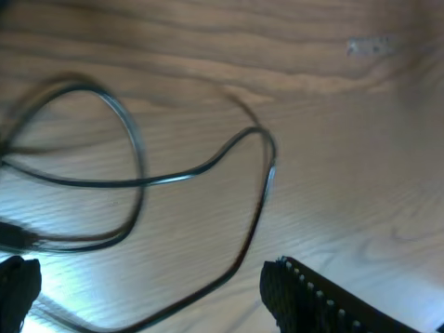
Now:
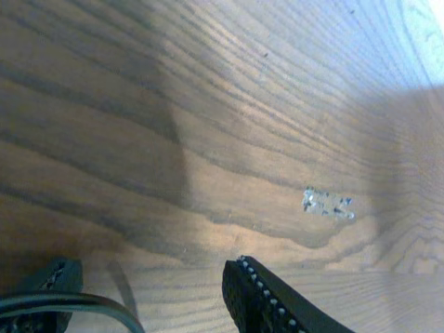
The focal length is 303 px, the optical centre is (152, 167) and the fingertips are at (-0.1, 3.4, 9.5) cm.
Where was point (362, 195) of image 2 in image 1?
[401, 31]
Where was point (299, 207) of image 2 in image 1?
[344, 54]
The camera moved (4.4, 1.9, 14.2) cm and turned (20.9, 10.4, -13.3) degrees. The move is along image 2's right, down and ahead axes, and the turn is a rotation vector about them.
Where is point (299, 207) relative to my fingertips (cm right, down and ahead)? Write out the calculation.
Same point in image 1: (344, 54)
Lens distortion: small, but the point shifts too little to triangulate reliably
Depth ≈ 18.7 cm
Right of the camera = (x - centre x) · depth / focal length = (299 - 152) · 18.7 / 303 = 9.1 cm
Down from the camera = (y - centre y) · depth / focal length = (207 - 167) · 18.7 / 303 = 2.5 cm
Offset = (right, down, depth) - fingertips = (9.1, 2.5, 18.7) - (-0.1, 3.4, 9.5) = (9.2, -0.9, 9.2) cm
Would the fingertips close on that exact spot? no
